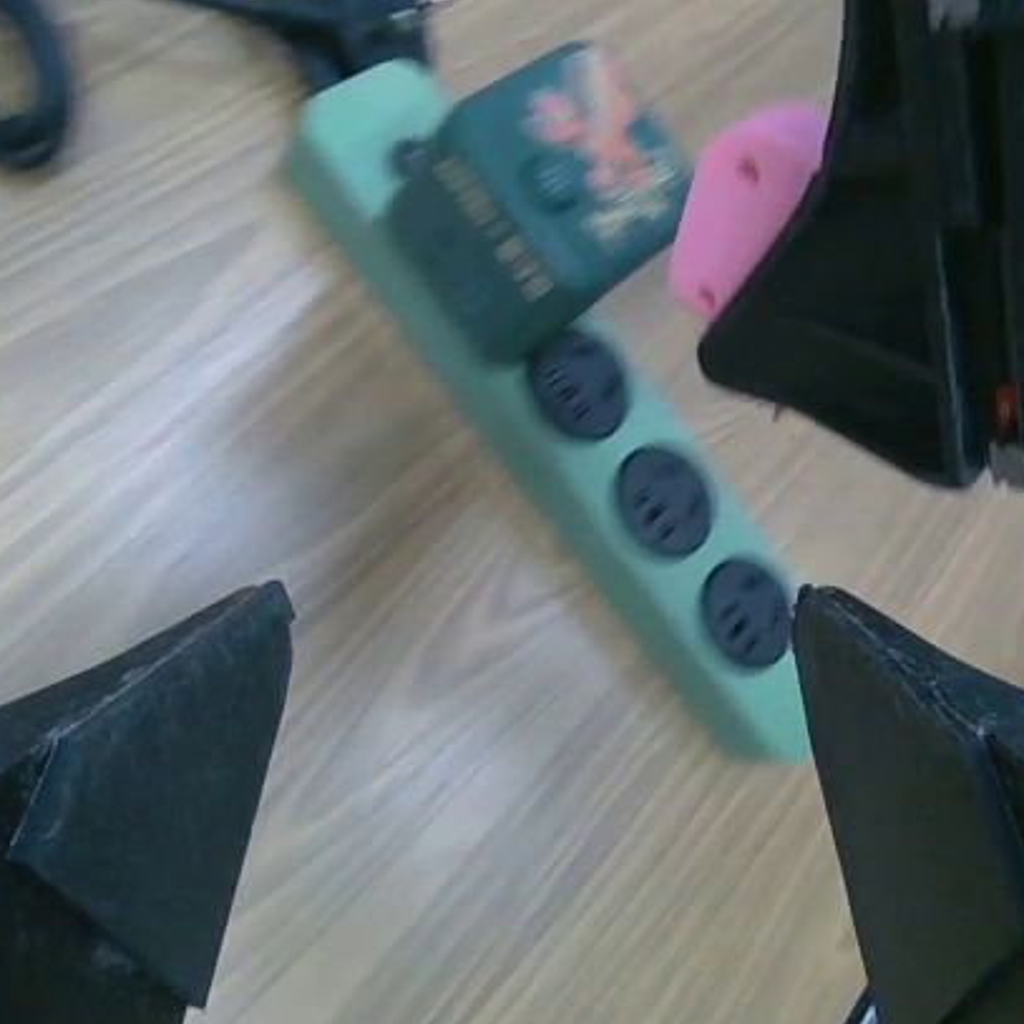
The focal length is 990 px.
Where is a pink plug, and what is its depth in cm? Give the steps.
Location: (756, 169)
Edge pixels: (685, 302), (791, 102)
Apparent size = √((791 - 685)² + (302 - 102)²) = 226 px
True size ≈ 5.1 cm
Depth = focal length · true size / apparent size = 990 · 5.1 / 226 = 22.3 cm
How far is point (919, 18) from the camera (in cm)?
13.8
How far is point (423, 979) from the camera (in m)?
0.271
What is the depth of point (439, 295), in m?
0.276
